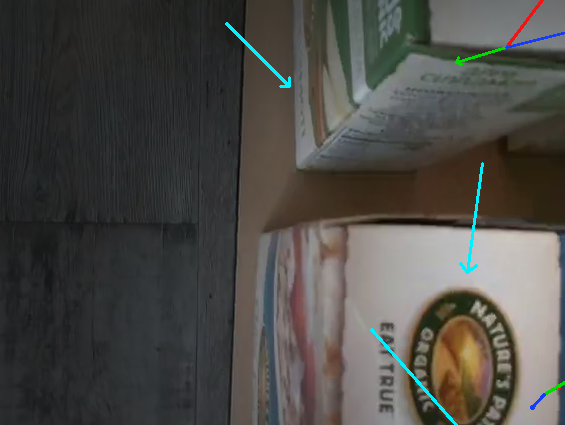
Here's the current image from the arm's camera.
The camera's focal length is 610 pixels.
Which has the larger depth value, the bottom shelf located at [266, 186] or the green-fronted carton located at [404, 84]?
The bottom shelf
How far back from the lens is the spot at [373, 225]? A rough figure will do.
117 mm
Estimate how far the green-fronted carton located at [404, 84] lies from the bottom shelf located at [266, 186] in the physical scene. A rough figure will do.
182 mm
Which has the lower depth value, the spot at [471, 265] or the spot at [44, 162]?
The spot at [471, 265]
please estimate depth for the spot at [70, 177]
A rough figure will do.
393 mm
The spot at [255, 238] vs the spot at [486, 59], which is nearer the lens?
The spot at [486, 59]
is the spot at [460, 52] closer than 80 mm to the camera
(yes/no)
No
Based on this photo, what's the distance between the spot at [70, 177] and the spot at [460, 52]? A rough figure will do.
321 mm
